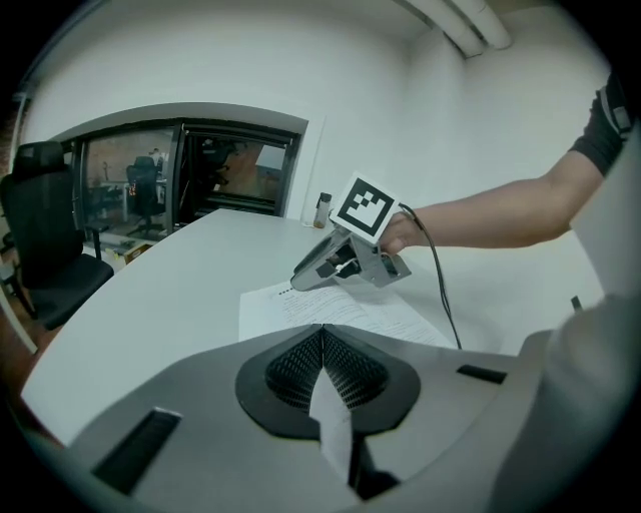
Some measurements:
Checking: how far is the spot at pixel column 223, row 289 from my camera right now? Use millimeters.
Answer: ~241 millimeters
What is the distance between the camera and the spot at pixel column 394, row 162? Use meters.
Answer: ~0.860 meters
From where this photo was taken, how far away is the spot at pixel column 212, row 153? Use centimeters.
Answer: ~114.0 centimeters
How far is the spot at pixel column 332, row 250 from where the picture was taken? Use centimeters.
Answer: ~20.2 centimeters
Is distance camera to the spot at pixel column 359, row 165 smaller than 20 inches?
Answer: nope
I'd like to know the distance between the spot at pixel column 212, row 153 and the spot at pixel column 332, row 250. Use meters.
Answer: ~1.746 meters
